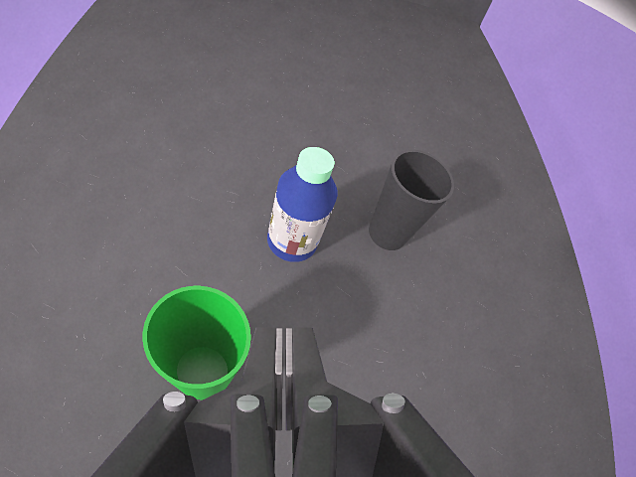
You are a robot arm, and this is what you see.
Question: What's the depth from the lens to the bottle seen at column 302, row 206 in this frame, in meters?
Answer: 0.363 meters.

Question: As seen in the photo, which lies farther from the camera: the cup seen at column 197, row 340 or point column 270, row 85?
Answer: Point column 270, row 85.

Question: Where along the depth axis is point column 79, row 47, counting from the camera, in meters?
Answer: 0.562 meters.

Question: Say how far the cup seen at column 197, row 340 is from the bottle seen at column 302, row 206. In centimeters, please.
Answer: 14.9 centimeters.

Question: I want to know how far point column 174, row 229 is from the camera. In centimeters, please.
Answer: 42.9 centimeters.

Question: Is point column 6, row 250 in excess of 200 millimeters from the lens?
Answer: Yes.

